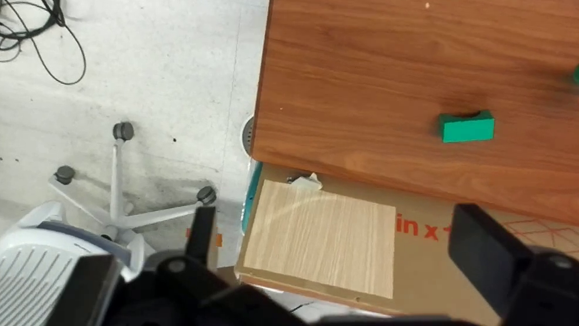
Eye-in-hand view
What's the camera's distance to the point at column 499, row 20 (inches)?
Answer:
21.5 inches
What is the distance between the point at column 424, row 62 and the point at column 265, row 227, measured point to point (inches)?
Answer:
13.6 inches
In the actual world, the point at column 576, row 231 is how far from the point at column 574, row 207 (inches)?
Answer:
2.2 inches
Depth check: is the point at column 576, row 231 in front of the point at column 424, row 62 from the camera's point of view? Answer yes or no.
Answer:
no
